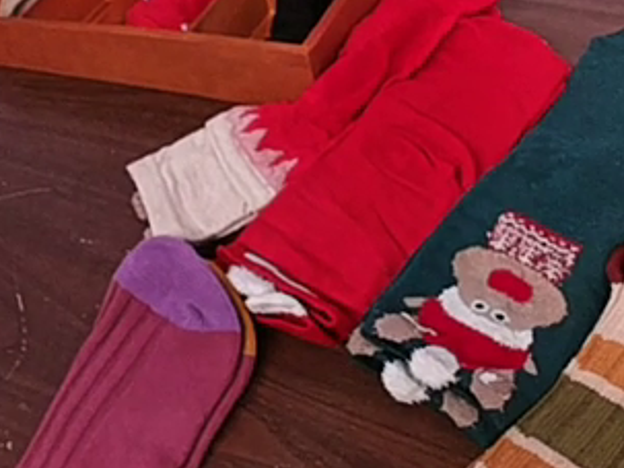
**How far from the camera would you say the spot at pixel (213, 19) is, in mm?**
435mm

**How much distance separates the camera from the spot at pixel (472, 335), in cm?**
29.1cm

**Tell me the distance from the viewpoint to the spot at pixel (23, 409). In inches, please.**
13.0in

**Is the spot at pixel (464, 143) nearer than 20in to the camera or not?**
Yes

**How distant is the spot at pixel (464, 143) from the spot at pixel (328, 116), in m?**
0.075m

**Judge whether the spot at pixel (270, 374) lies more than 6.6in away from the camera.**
Yes

